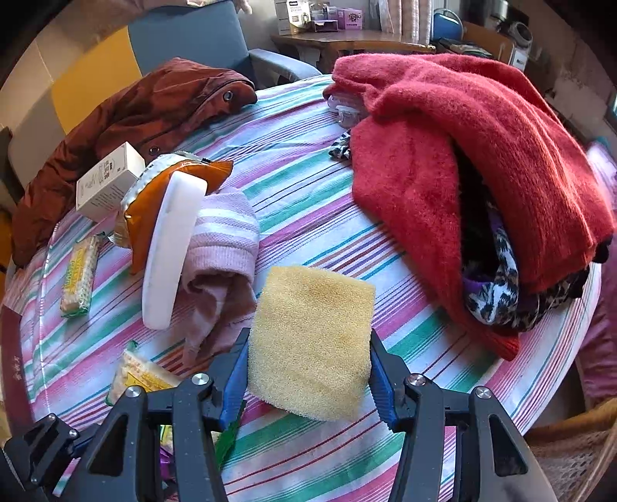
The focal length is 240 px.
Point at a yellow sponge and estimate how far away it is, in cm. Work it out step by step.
Pixel: (310, 340)
Edges: (250, 329), (369, 356)
Apparent size = √((369 − 250)² + (356 − 329)²) = 122 px
True size ≈ 5.3 cm
Distance = focal length × true size ÷ apparent size = 240 × 5.3 ÷ 122 = 10.4 cm
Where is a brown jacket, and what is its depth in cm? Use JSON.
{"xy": [135, 115], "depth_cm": 22.3}
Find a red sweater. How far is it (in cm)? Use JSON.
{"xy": [474, 154], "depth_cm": 10.2}
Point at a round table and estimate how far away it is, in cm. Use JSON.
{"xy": [443, 370], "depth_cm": 12.0}
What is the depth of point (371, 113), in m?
0.183
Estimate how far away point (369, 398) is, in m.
0.119
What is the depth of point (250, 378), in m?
0.094
